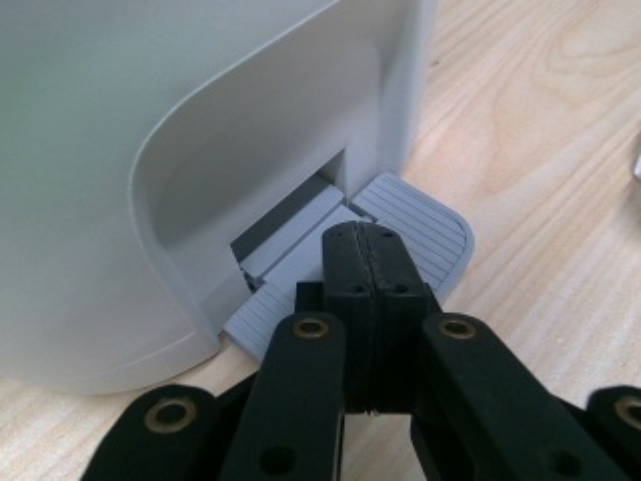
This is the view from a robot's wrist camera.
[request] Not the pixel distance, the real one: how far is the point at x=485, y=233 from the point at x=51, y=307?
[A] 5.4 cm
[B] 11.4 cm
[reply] [B] 11.4 cm
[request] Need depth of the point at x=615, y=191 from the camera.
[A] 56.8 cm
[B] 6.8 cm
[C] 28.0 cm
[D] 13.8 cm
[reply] [D] 13.8 cm
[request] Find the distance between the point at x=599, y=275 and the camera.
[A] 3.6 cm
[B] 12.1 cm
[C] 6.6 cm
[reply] [B] 12.1 cm
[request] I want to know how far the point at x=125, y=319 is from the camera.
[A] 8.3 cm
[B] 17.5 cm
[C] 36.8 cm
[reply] [A] 8.3 cm
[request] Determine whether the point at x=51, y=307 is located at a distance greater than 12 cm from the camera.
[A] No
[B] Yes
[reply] [A] No
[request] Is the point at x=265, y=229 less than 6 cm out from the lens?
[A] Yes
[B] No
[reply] [B] No
